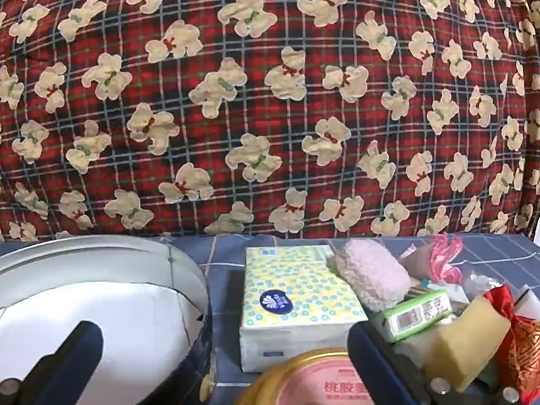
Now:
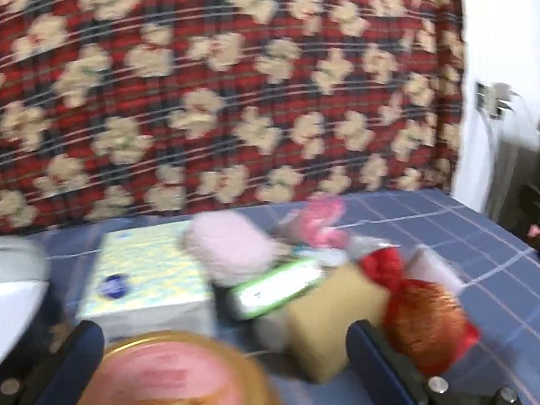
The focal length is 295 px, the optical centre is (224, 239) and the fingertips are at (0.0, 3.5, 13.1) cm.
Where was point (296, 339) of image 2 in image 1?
[440, 361]
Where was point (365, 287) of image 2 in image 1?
[495, 318]
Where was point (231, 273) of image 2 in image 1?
[382, 299]
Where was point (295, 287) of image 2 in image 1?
[432, 315]
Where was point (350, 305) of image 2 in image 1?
[486, 334]
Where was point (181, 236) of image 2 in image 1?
[328, 259]
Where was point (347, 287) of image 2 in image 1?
[483, 318]
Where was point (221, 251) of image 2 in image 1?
[375, 277]
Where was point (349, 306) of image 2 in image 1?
[485, 334]
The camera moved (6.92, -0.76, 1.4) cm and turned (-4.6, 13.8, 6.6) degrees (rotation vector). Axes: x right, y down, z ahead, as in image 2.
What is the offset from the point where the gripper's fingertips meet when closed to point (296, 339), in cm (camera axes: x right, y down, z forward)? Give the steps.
In image 1: (440, 361)
Lens distortion: too large to triangulate
Depth by eye: about 17.2 cm
Right of the camera: about 4.4 cm
Down from the camera: about 6.2 cm
Offset = (right, down, depth) - fingertips = (4.4, 6.2, 17.2) - (0.0, 3.5, 13.1) = (4.4, 2.7, 4.1) cm
Between the fingers? no
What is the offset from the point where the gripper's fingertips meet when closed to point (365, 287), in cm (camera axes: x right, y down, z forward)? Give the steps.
In image 1: (495, 318)
Lens distortion: too large to triangulate
Depth by eye: about 16.7 cm
Right of the camera: about 8.8 cm
Down from the camera: about 3.0 cm
Offset = (right, down, depth) - fingertips = (8.8, 3.0, 16.7) - (0.0, 3.5, 13.1) = (8.8, -0.5, 3.6) cm
Between the fingers? no
